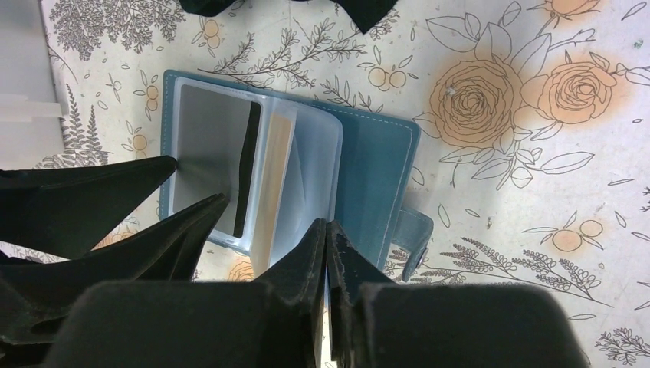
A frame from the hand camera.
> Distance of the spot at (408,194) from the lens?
17.4 cm
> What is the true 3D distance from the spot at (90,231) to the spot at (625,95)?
26.5 cm
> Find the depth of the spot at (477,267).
16.9 cm
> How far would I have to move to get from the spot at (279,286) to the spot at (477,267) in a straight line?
12.9 cm
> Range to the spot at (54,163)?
26.3 cm
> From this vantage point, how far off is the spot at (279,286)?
7.6 cm
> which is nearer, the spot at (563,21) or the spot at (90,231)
the spot at (563,21)
